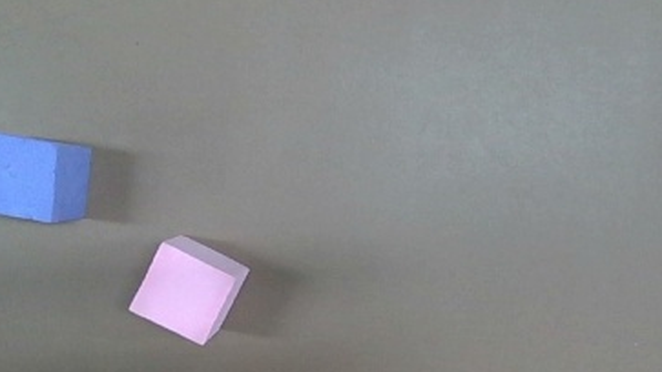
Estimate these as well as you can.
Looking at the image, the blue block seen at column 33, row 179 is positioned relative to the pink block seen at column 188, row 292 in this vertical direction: up.
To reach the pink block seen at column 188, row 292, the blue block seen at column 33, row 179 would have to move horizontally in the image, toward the right.
